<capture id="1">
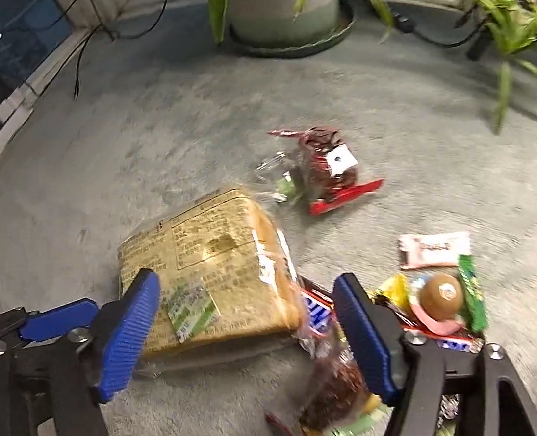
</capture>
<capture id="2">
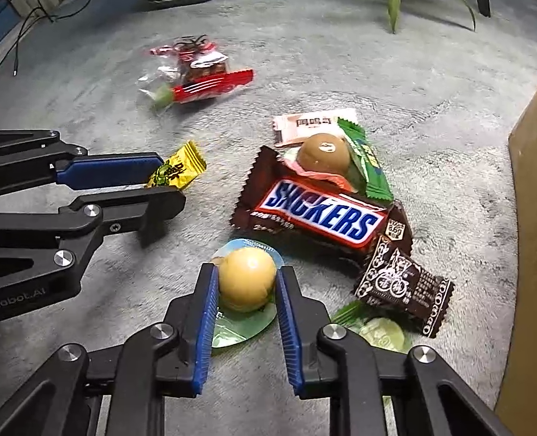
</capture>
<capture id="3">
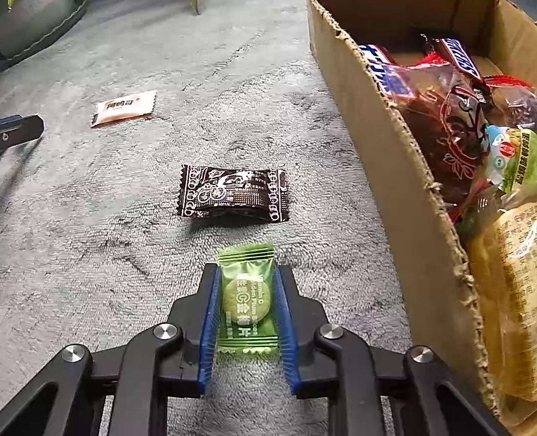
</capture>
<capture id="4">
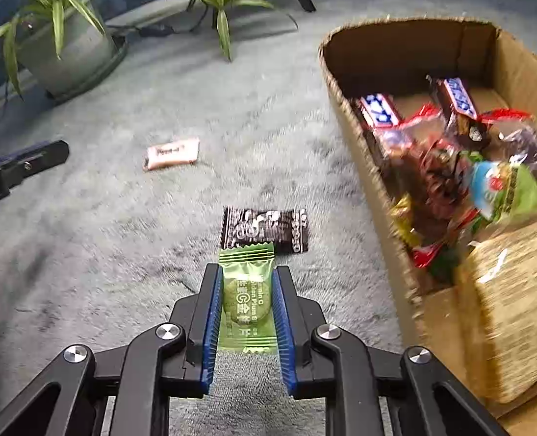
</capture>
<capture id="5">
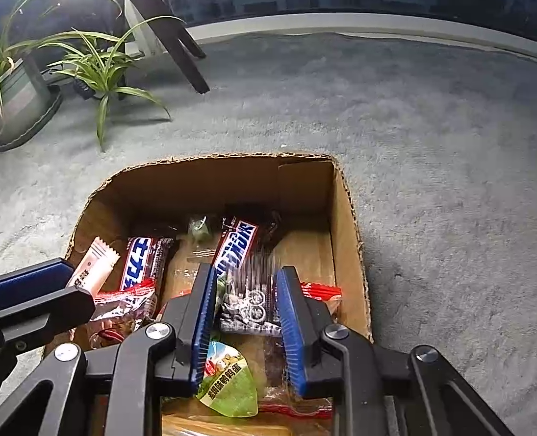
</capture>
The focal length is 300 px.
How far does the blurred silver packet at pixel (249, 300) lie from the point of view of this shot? about 17.3 cm
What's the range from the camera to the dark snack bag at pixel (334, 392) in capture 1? about 12.0 cm
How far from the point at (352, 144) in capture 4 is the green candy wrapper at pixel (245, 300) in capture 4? about 10.2 cm
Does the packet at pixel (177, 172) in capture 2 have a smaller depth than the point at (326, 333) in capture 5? nope
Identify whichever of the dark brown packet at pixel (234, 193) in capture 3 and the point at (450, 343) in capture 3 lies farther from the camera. the dark brown packet at pixel (234, 193) in capture 3
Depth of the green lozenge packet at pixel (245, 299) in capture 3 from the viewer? about 12.5 cm
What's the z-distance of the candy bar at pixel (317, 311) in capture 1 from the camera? about 16.0 cm
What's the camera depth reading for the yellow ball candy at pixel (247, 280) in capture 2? about 12.0 cm
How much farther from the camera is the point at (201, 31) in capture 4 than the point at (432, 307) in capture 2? 22.3 cm
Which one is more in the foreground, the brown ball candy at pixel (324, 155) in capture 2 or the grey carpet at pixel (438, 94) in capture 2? the brown ball candy
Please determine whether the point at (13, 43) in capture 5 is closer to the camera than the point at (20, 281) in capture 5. nope
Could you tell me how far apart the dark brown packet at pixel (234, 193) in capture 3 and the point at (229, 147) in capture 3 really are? about 3.6 cm
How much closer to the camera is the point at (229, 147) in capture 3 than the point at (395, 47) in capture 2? 2.8 cm
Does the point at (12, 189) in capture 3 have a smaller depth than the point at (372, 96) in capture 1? yep
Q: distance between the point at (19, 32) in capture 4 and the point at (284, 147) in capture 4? about 36.7 cm
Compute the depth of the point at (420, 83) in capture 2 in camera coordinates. about 17.3 cm
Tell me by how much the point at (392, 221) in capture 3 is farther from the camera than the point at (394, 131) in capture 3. about 3.3 cm
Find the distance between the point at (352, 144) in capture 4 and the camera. about 16.2 cm
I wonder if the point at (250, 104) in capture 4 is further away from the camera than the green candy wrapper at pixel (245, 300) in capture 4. yep
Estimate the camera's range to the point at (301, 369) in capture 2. about 7.4 cm
